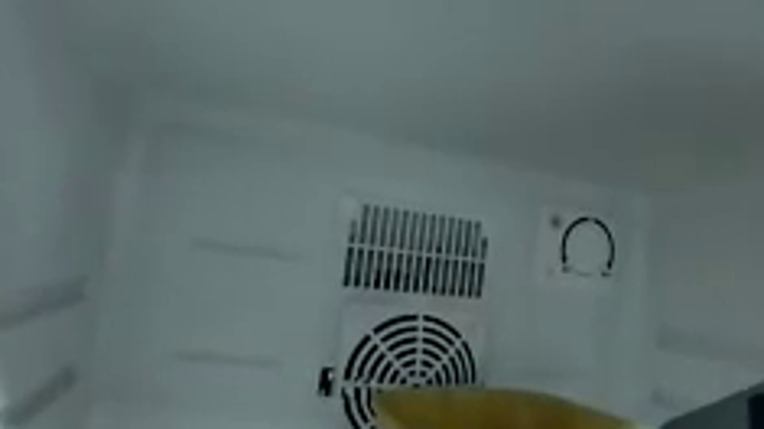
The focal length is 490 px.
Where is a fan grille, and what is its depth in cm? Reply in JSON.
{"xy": [401, 352], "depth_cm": 27.7}
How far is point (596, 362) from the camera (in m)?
0.323
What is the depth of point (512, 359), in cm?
30.4
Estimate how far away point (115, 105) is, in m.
0.222
